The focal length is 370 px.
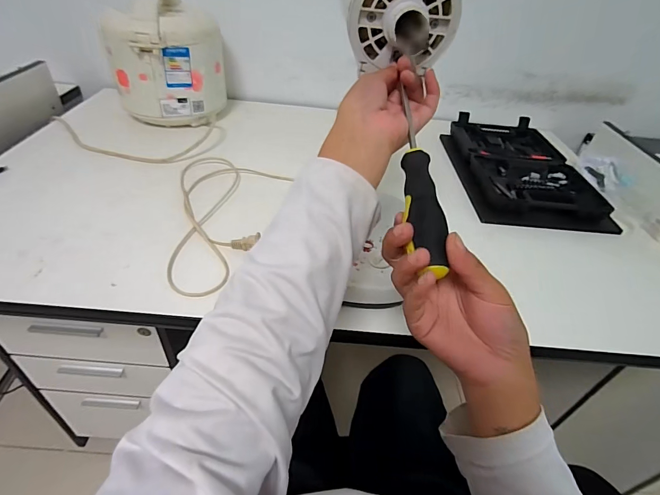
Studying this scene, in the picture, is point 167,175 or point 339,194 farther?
point 167,175

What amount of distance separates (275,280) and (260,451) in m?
0.097

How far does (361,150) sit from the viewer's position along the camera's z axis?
10.73 inches

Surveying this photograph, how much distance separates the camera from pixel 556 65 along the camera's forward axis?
964 mm

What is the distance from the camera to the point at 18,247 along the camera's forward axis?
482mm

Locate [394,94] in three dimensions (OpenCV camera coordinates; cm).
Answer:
(6.3, -15.0, 35.2)

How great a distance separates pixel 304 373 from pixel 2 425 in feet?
4.033

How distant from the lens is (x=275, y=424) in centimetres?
21.7

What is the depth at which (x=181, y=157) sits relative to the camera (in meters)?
0.678

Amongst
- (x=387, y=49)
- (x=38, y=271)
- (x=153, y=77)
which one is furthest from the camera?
(x=153, y=77)

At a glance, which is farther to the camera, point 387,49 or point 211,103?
point 211,103

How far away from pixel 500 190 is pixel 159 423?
63.0 centimetres

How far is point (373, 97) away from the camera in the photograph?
29.1cm

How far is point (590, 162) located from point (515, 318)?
2.228 ft

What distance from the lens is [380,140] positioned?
277mm

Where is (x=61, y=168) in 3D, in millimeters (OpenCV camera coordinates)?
(-461, -137, 616)

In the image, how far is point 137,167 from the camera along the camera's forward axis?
63.9 centimetres

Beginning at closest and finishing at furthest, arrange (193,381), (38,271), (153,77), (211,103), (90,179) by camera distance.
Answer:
(193,381) → (38,271) → (90,179) → (153,77) → (211,103)

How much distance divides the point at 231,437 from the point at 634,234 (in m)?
0.762

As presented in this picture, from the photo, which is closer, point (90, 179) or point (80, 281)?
point (80, 281)

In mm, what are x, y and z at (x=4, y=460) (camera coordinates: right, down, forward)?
(-910, 593, 1033)

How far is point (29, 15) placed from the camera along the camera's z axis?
1467 millimetres

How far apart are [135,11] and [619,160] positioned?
0.930m
